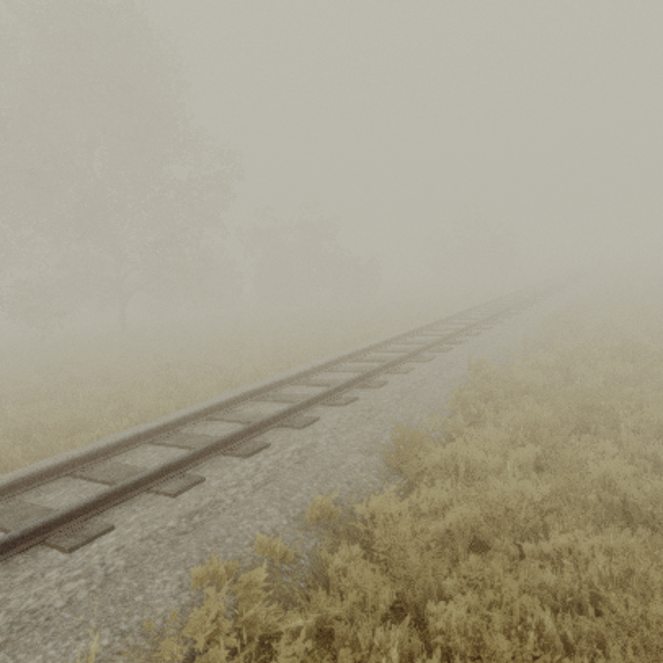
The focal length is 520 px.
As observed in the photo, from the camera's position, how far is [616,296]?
23.0 m

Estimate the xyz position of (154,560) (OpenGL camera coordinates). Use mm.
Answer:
(-1647, -2163, -4887)

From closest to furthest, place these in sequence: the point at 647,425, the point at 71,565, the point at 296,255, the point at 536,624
the point at 536,624 < the point at 71,565 < the point at 647,425 < the point at 296,255

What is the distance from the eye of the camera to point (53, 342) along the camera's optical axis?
29.4 m

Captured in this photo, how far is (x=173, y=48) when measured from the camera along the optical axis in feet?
98.8

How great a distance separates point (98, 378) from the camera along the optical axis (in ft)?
53.0

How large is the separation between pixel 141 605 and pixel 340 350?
40.0ft

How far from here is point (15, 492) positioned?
21.1 feet

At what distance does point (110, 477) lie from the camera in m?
6.64

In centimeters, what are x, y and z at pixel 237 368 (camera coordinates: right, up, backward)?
(-269, -112, -1528)

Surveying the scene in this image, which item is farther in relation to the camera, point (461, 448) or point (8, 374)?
point (8, 374)

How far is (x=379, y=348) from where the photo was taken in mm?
14144

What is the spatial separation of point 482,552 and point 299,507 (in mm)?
2010

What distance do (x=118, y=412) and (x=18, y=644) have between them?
7450 millimetres

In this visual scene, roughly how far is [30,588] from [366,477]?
3648 millimetres

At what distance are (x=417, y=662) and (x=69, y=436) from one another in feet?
27.3

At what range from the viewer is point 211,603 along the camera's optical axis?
12.5 feet

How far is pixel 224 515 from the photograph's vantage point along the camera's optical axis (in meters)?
5.67

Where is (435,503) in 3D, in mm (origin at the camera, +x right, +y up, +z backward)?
(1168, -1939, -5698)

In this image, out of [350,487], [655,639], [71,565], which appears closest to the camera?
[655,639]

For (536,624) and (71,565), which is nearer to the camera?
(536,624)

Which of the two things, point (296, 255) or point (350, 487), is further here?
point (296, 255)
